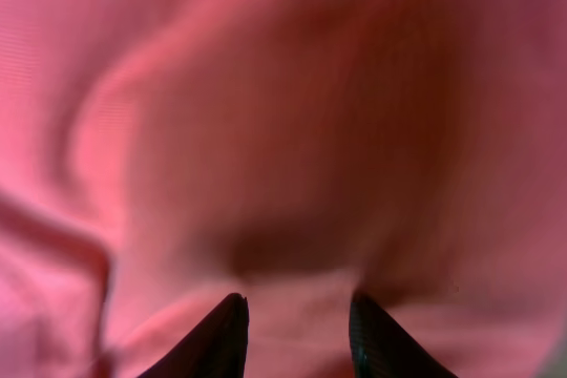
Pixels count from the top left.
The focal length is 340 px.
<question>Give the along-axis distance from the fingertip plane to the fabric located at (287, 151). Roughly is fine.</question>
<answer>1 inch.</answer>
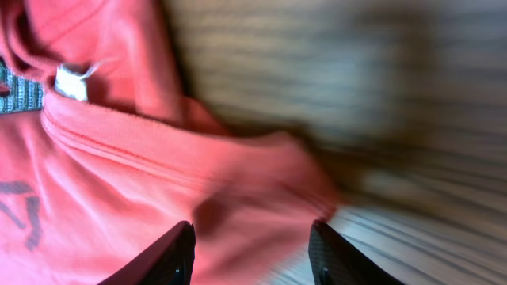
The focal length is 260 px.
<question>Give the along-axis distance from the fingertip plane to the red cloth located at (188, 176). Roughly is fine.</question>
<answer>1 inch.</answer>
